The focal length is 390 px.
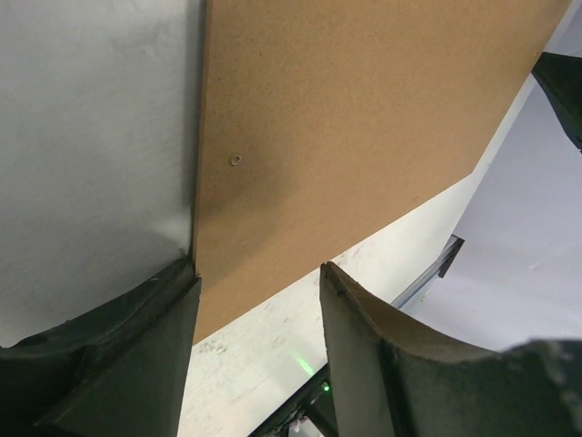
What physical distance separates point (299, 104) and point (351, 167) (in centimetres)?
6.8

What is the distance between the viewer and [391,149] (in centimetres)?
22.6

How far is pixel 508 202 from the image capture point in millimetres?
508

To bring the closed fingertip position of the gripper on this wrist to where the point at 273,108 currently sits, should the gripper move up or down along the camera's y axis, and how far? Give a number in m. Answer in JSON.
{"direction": "up", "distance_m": 0.056}

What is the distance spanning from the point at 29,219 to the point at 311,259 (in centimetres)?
16.6

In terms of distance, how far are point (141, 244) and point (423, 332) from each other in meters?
0.088

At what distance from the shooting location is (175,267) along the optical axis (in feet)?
0.415

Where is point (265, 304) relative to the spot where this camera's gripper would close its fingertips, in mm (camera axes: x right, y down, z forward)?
(-2, 31, 79)

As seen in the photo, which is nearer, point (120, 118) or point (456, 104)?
point (120, 118)

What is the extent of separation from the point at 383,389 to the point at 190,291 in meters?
0.083

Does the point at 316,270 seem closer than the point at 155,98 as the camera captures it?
No

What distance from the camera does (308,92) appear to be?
0.465 feet

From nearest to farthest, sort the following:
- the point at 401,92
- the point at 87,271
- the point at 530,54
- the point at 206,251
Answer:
the point at 87,271 → the point at 206,251 → the point at 401,92 → the point at 530,54

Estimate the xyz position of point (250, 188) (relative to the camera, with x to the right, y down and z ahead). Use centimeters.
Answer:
(-1.6, -1.2, 15.0)

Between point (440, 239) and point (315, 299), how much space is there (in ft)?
0.879

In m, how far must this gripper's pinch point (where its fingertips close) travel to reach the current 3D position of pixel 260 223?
0.028

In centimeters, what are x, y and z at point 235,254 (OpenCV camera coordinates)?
(-2.5, 1.6, 17.1)

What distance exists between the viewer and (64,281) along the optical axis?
0.361ft

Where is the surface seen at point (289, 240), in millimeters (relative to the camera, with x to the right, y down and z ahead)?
(-1, 11, 202)

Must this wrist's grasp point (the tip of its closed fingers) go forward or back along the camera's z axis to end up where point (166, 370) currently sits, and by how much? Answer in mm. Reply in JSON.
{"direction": "back", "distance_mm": 46}

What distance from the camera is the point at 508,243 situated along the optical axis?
540 millimetres

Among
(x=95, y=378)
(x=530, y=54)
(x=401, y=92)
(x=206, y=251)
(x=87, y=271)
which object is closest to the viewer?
(x=95, y=378)

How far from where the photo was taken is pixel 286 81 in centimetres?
13.0

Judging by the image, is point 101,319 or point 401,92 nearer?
point 101,319

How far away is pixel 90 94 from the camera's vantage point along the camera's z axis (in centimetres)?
8.5

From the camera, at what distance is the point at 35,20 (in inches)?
2.74

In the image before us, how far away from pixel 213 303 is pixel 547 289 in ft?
1.697
